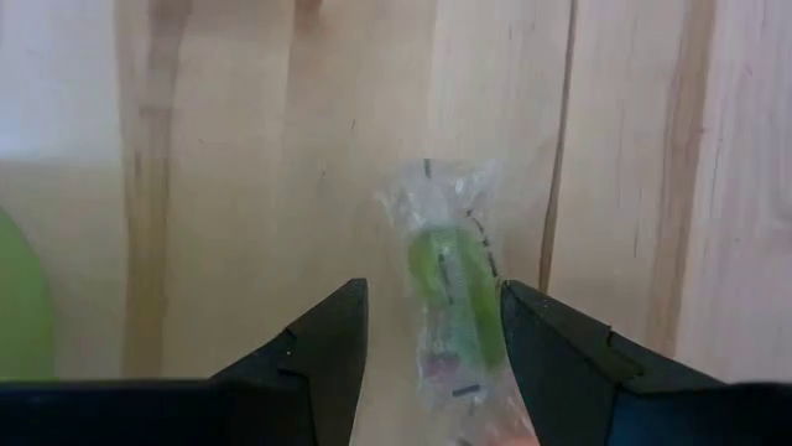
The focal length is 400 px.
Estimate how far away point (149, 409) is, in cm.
3.5
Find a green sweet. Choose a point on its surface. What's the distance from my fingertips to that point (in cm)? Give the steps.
Where the fingertips would meet: at (436, 297), depth ≈ 11.0 cm
Green sweet: at (454, 280), depth ≈ 12.3 cm
Ahead = object depth - fingertip depth = 12.3 - 11.0 = 1.3 cm
Right of the fingertips ≈ 0.7 cm
Down from the fingertips ≈ -0.3 cm
Straight-line distance = sqrt(ahead^2 + right^2 + down^2) = sqrt(1.3^2 + 0.7^2 + (-0.3)^2) = 1.5 cm
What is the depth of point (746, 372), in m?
0.127
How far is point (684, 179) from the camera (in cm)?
12.5
